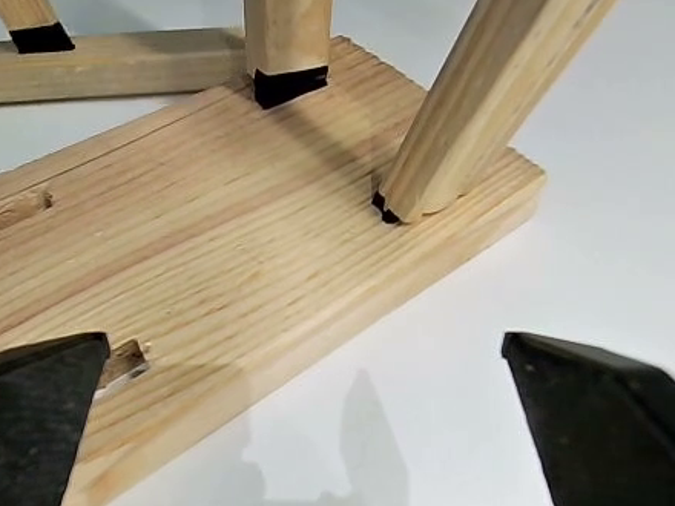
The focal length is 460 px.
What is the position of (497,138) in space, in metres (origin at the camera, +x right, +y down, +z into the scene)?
(0.053, -0.037, 0.163)

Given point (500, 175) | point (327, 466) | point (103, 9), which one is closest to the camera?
point (327, 466)

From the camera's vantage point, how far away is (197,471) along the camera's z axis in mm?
141

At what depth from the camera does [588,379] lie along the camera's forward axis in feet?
0.23

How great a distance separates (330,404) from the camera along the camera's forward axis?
0.15 m

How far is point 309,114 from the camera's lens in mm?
213

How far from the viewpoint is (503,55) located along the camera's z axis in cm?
13.3

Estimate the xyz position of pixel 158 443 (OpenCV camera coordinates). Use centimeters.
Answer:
(-5.3, 5.6, 13.1)

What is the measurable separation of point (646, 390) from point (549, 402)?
0.02m

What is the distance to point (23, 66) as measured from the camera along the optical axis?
0.24 metres

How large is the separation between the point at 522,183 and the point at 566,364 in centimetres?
12.6

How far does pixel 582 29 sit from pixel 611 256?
0.10m

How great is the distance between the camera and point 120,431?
0.413 feet

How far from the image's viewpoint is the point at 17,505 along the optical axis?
0.210ft

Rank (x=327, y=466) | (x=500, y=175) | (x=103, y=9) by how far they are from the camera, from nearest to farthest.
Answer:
(x=327, y=466) < (x=500, y=175) < (x=103, y=9)

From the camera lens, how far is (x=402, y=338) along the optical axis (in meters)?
0.17

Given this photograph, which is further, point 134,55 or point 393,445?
point 134,55

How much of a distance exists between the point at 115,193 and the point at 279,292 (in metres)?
0.08

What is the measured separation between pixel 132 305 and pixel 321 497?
8.7cm

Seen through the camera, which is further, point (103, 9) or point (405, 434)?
point (103, 9)

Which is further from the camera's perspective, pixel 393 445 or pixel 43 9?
pixel 43 9

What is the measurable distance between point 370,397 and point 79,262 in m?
0.11

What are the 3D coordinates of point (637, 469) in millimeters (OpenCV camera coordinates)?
(39, 28, 59)
